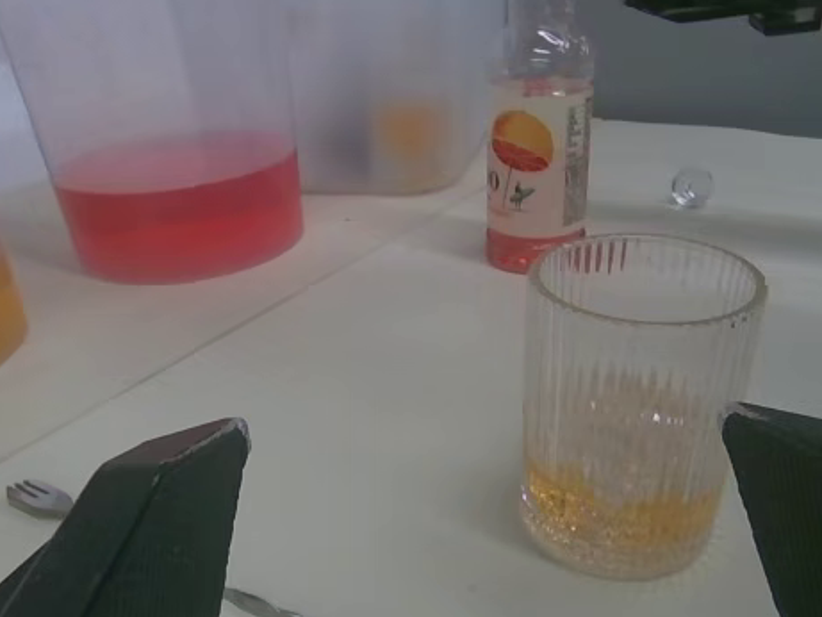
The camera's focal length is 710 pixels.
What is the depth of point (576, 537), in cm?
23.1
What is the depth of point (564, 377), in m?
0.207
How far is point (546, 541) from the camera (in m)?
0.241
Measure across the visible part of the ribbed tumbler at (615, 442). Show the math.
Actual size ≈ 11.5 cm
Opposite edges: (588, 574), (658, 235)
Size in pixels = √((658 - 588)² + (574 - 235)²) = 346 px
